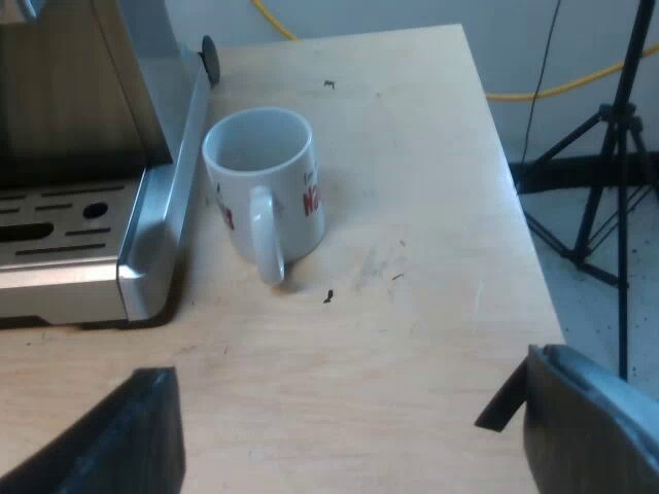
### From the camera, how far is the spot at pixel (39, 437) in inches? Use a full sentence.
The spot at pixel (39, 437) has a depth from the camera of 16.4in.

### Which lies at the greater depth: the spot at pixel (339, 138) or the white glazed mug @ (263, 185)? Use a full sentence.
Comparing the white glazed mug @ (263, 185) and the spot at pixel (339, 138), the more distant object is the spot at pixel (339, 138).

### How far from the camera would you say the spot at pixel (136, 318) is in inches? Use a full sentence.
The z-distance from the camera to the spot at pixel (136, 318) is 17.9in.

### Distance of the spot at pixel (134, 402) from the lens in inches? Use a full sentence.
The picture puts the spot at pixel (134, 402) at a depth of 3.7in.

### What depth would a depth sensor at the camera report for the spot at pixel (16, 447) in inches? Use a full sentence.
The estimated depth of the spot at pixel (16, 447) from the camera is 16.3in.

